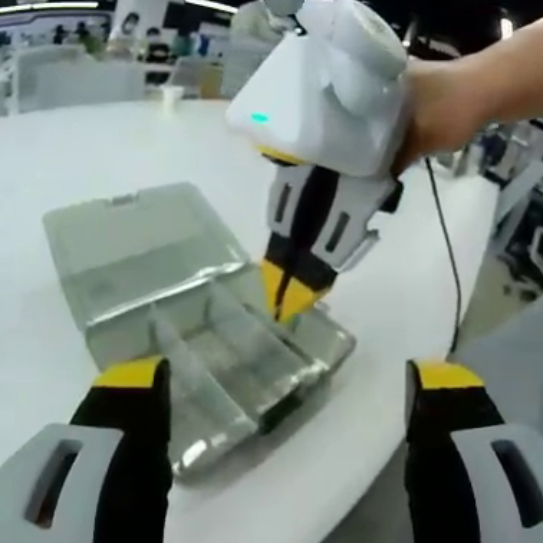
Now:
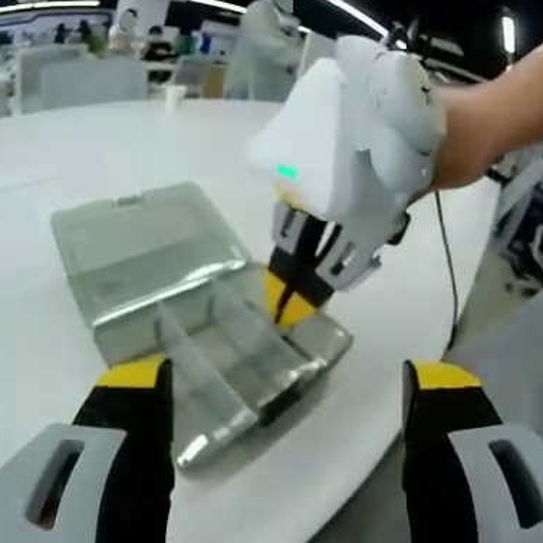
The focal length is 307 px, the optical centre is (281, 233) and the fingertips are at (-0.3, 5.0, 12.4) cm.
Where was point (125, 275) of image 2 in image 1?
[119, 276]
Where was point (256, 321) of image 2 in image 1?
[254, 324]
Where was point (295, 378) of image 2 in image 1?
[295, 383]
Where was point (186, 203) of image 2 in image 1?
[182, 203]
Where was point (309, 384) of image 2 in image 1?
[310, 389]
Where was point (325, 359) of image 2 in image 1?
[326, 363]
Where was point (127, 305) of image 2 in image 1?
[120, 307]
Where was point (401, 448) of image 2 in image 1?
[404, 450]
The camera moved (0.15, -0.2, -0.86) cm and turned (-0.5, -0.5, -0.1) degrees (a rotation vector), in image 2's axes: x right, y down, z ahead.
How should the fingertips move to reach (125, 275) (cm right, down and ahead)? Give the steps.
Same point in image 1: (119, 276)
Lens distortion: too large to triangulate
Depth ~ 23.1 cm
Right of the camera ~ -13.0 cm
Down from the camera ~ 3.5 cm
From the fingertips = (right, down, depth) - fingertips = (-13.0, 3.5, 23.1) - (-0.3, 5.0, 12.4) = (-12.7, -1.5, 10.7) cm
Between the fingers? no
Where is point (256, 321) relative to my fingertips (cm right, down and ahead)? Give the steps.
Same point in image 1: (254, 324)
Lens distortion: small
Without the rotation = (254, 324) rotated by (0.5, 0.5, 0.1) degrees = (257, 321)
Parallax in x = 257 - 256 = 1 px, too small to triangulate
Depth ~ 21.6 cm
Right of the camera ~ -1.8 cm
Down from the camera ~ 6.4 cm
From the fingertips = (right, down, depth) - fingertips = (-1.8, 6.4, 21.6) - (-0.3, 5.0, 12.4) = (-1.5, 1.4, 9.2) cm
Between the fingers? no
